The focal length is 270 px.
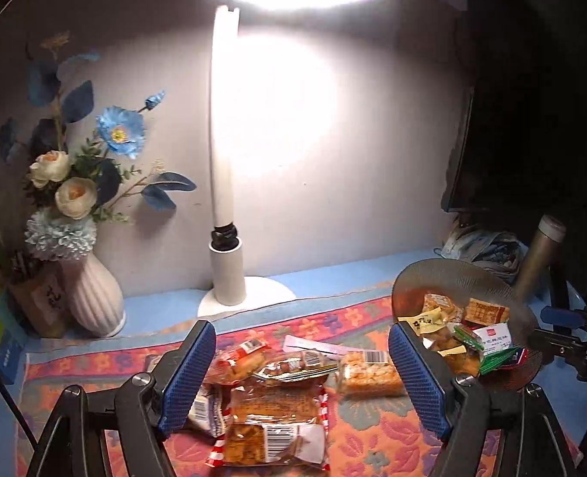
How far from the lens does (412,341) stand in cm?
9.1

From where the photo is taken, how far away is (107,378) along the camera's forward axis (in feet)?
0.837

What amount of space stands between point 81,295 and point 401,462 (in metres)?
0.456

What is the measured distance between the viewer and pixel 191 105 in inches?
11.80

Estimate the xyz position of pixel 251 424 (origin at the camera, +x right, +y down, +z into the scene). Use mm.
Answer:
(-42, 180, 210)

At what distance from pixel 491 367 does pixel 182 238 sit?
0.488m

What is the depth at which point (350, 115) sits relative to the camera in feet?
1.249

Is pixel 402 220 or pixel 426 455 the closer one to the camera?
pixel 426 455

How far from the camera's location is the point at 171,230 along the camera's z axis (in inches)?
15.09

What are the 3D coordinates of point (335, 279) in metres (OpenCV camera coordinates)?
(0.079, 0.077, 0.489)

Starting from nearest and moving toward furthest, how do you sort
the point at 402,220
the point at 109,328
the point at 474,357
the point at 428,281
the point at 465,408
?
the point at 465,408, the point at 474,357, the point at 109,328, the point at 428,281, the point at 402,220

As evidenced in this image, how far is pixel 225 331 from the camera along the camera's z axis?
0.328m

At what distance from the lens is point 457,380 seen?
0.065 metres

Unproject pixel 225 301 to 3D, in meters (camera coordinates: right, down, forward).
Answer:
(-0.105, 0.097, 0.395)

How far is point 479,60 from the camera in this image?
0.893 feet

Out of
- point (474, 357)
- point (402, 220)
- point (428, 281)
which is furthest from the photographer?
point (402, 220)

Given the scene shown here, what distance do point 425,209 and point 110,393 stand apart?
0.603 metres

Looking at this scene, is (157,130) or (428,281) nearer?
(157,130)

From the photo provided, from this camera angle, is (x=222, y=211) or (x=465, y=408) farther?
(x=222, y=211)

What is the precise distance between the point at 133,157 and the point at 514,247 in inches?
30.21

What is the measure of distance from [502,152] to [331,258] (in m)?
0.402

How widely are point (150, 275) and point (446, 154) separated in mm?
621

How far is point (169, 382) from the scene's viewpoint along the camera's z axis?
6.9cm
